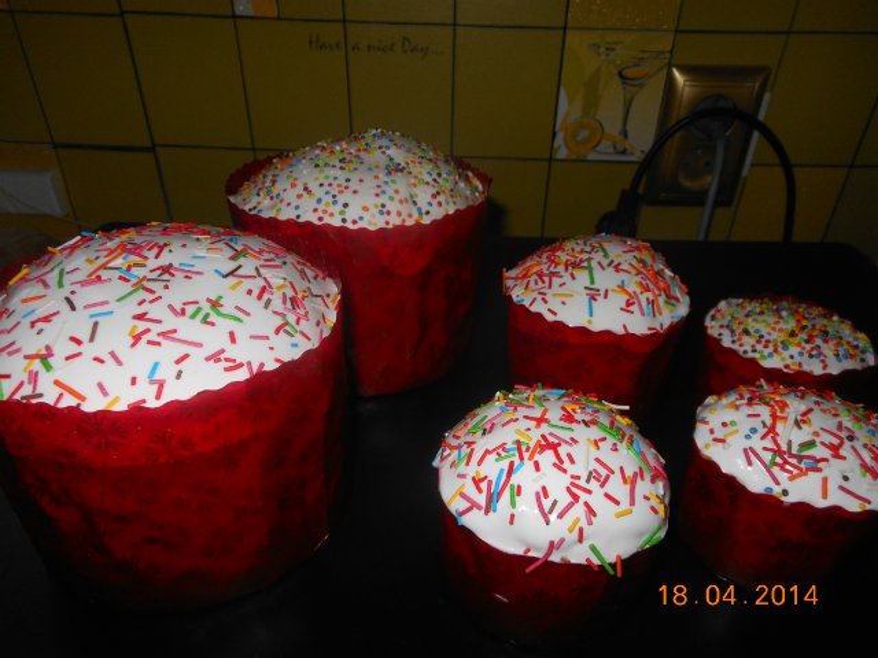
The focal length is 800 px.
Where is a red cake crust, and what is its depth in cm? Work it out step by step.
Position in the image: (532, 590)
Edges: (447, 573), (620, 606)
Span in pixels = √((620 − 447)² + (606 − 573)²) = 176 px
Physical span ≈ 6.4 cm
Depth = focal length × physical span / span in pixels = 800 × 6.4 / 176 = 29.1 cm
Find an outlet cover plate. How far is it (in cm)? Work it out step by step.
Position in the image: (692, 144)
Edges: (674, 204), (731, 66)
Span in pixels = √((731 − 674)² + (204 − 66)²) = 149 px
Physical span ≈ 9.5 cm
Depth = focal length × physical span / span in pixels = 800 × 9.5 / 149 = 51.0 cm
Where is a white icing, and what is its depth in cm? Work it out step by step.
Position in the image: (361, 184)
Edges: (229, 198), (479, 181)
Span in pixels = √((479 − 229)² + (198 − 181)²) = 251 px
Physical span ≈ 11.7 cm
Depth = focal length × physical span / span in pixels = 800 × 11.7 / 251 = 37.3 cm
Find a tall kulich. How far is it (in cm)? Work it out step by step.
Position in the image: (379, 244)
Edges: (310, 145), (458, 354)
Span in pixels = √((458 − 310)² + (354 − 145)²) = 256 px
Physical span ≈ 12.1 cm
Depth = focal length × physical span / span in pixels = 800 × 12.1 / 256 = 37.8 cm
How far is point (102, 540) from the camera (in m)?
0.285
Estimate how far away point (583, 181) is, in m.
0.528
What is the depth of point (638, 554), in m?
0.284
